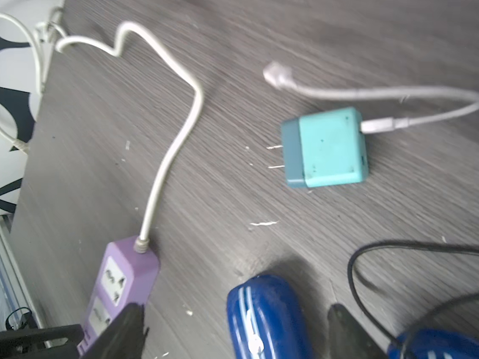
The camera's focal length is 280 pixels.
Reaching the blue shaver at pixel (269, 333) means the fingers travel 1.5 cm to the right, 8.7 cm down and 5.1 cm forward.
